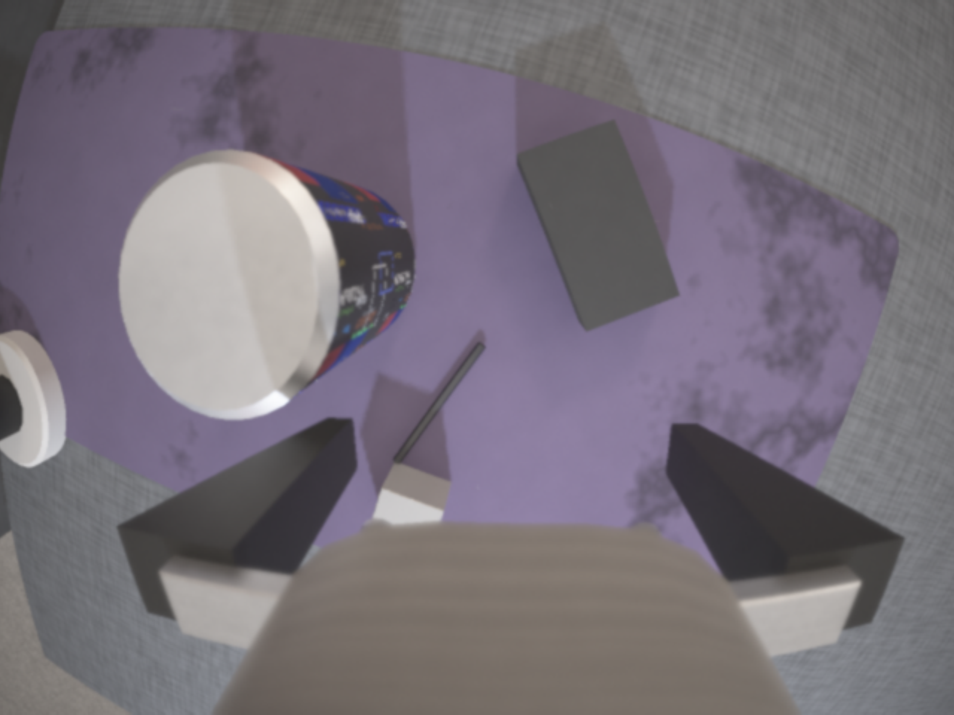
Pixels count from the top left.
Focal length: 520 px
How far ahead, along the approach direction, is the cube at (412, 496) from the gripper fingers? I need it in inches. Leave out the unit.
2.8
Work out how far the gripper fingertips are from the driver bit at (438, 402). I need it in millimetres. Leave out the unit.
101
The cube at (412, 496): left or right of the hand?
left
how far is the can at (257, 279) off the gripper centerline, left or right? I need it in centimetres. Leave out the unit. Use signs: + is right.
-6.3
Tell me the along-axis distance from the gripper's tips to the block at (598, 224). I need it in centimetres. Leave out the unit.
7.1
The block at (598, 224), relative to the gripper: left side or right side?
right
